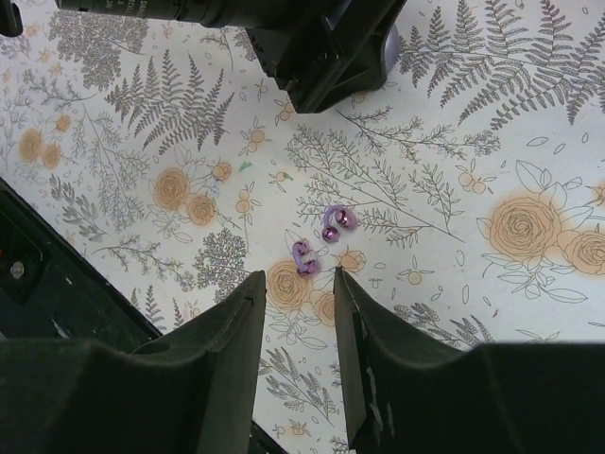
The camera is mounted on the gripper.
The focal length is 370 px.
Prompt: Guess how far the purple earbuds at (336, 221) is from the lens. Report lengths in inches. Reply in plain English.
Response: In camera coordinates, the purple earbuds at (336, 221) has a depth of 11.3 inches.

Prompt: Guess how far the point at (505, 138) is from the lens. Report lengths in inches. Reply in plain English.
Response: In camera coordinates, the point at (505, 138) has a depth of 9.8 inches.

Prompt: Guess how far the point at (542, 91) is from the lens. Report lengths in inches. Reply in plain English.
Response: In camera coordinates, the point at (542, 91) has a depth of 9.6 inches.

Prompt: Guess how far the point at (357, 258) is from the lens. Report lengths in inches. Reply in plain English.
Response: In camera coordinates, the point at (357, 258) has a depth of 11.0 inches.

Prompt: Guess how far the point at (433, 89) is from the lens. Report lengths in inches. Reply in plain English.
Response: In camera coordinates, the point at (433, 89) has a depth of 10.6 inches.

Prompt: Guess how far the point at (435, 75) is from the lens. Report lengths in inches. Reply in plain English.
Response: In camera coordinates, the point at (435, 75) has a depth of 10.6 inches.

